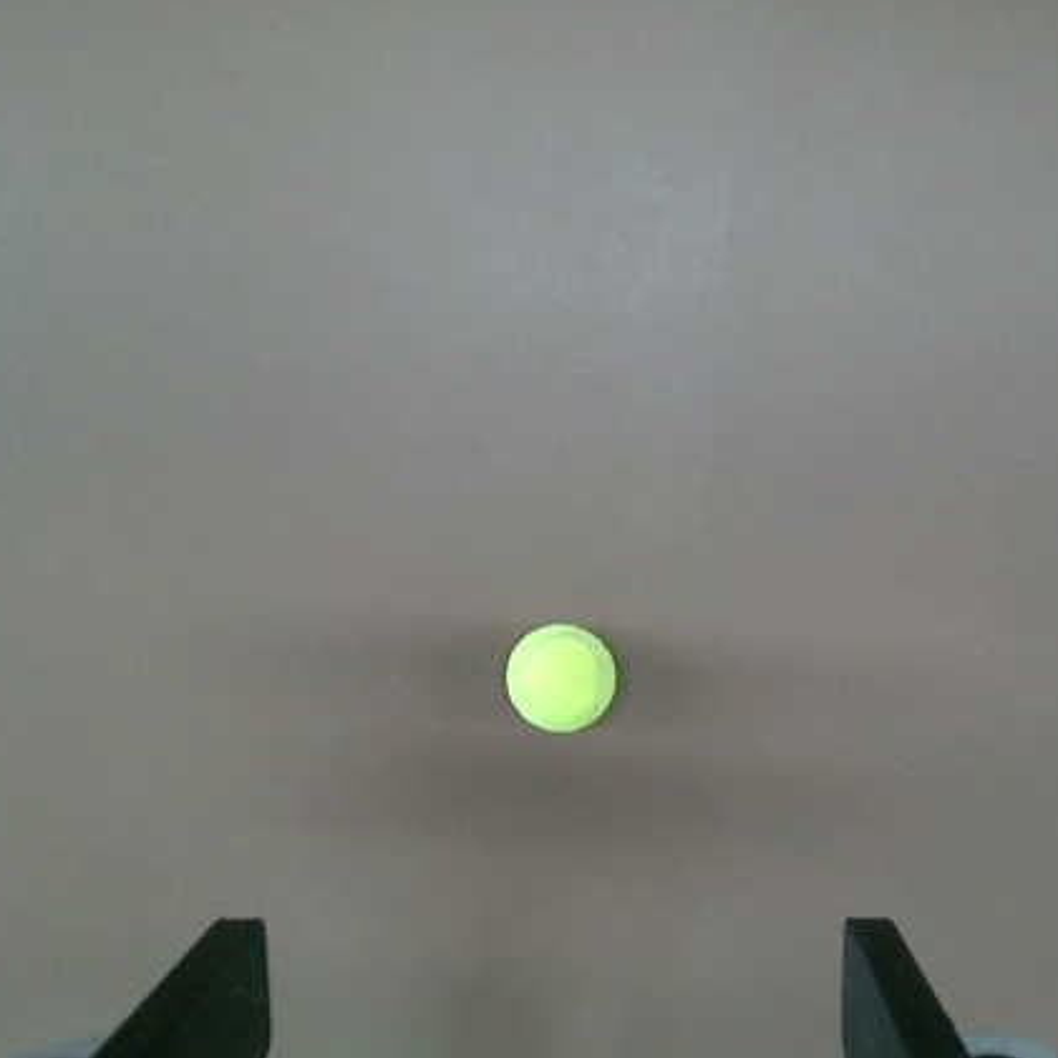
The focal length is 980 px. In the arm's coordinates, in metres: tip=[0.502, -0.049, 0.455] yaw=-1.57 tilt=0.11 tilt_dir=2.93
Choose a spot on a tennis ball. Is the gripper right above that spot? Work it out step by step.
Tennis ball: at (557, 676)
Going straight down, the gripper lands at: (620, 524)
Error right in the image ≈ -0.036 m
Error up in the image ≈ -0.080 m
Image right, in the arm's axes = (cos(yaw), sin(yaw)) = (cos(-1.57), sin(-1.57)) = (0.001, -1.000)
Image up, in the arm's axes = (-sin(yaw), cos(yaw)) = (1.000, 0.001)
Move = error right × image right + error up × image up = -0.036 × (0.001, -1.000) + (-0.080) × (1.000, 0.001) = (-0.080, 0.036) m
Target = tip + move = (0.502, -0.049) + (-0.080, 0.036) = (0.422, -0.013) m
Length of the move = √((-0.080)² + 0.036²) = 0.088 m
Lined up (within 0.02 m)? 0.088 ≥ 0.02, so no
